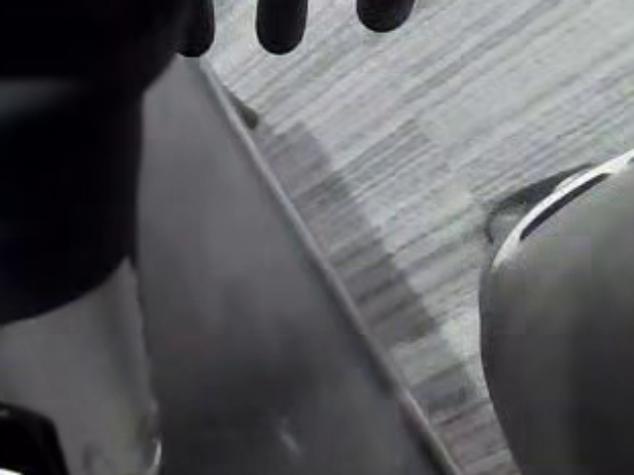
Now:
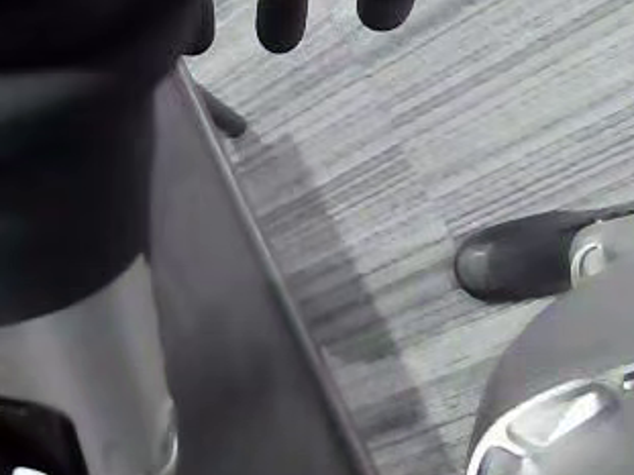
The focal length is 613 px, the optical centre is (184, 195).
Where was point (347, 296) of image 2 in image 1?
[378, 277]
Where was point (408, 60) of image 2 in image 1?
[415, 34]
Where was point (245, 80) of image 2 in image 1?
[253, 74]
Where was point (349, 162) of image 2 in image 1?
[366, 141]
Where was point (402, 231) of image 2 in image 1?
[428, 204]
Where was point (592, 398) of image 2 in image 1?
moved
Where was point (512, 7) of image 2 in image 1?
out of view
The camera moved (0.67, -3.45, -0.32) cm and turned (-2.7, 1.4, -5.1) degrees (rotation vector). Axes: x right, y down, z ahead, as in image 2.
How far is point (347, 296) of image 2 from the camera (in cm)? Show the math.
Match in image 1: (378, 277)
Lens distortion: small
With the camera's turn undone = (378, 277) rotated by (2.7, -1.4, 5.1) degrees = (354, 263)
Shift in y = 263 - 296 = -33 px
Pixels from centre = 263 - 195 = 68 px
Depth = (focal length · move down - pixels from centre · move ahead) / shift = (613 · (-3.45) - 68 · (-0.32)) / (-33) = (-2114.85 - (-21.76)) / (-33) = -2093.09 / (-33) = 63.4 cm
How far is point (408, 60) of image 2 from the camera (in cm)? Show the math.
Match in image 1: (415, 34)
Lens distortion: small
With the camera's turn undone = (415, 34) rotated by (2.7, -1.4, 5.1) degrees = (416, 25)
Shift in y = 25 - 60 = -35 px
Pixels from centre = 25 - 195 = -170 px
Depth = (focal length · move down - pixels from centre · move ahead) / shift = (613 · (-3.45) - (-170) · (-0.32)) / (-35) = (-2114.85 - 54.4) / (-35) = -2169.25 / (-35) = 62.0 cm
